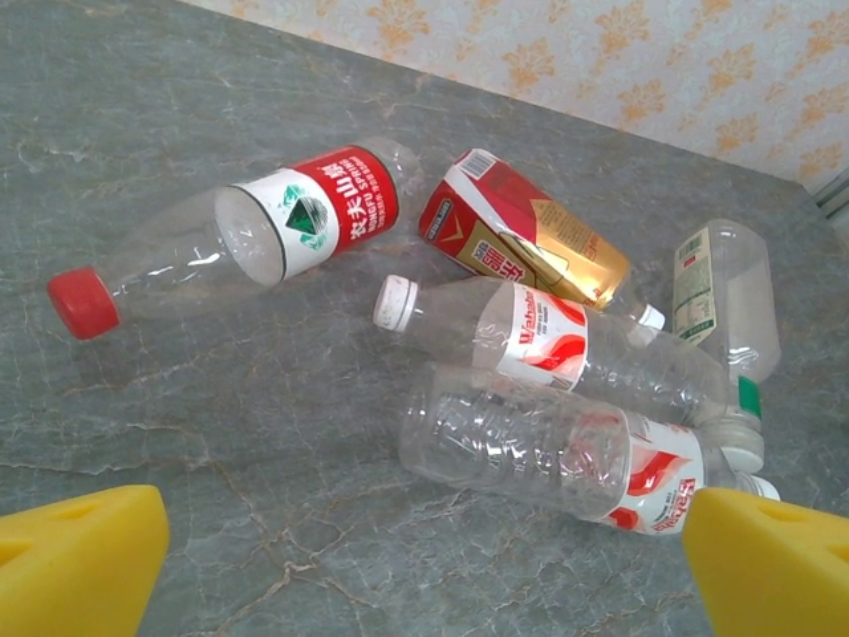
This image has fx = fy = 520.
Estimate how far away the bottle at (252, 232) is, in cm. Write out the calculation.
Real span ≈ 22.1 cm
Edges: (60, 315), (418, 162)
Apparent span = sqrt((418 - 60)^2 + (315 - 162)^2) = 389 px
Depth = focal length * real span / apparent span = 520 * 22.1 / 389 = 29.5 cm
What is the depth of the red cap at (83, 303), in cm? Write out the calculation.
Real span ≈ 3.2 cm
Edges: (67, 271), (99, 334)
Apparent span = sqrt((99 - 67)^2 + (334 - 271)^2) = 71 px
Depth = focal length * real span / apparent span = 520 * 3.2 / 71 = 23.4 cm
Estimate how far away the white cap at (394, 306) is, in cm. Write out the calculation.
Real span ≈ 3.1 cm
Edges: (387, 328), (404, 277)
Apparent span = sqrt((404 - 387)^2 + (328 - 277)^2) = 54 px
Depth = focal length * real span / apparent span = 520 * 3.1 / 54 = 29.9 cm
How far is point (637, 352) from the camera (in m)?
0.316
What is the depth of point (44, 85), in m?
0.352
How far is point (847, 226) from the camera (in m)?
0.696
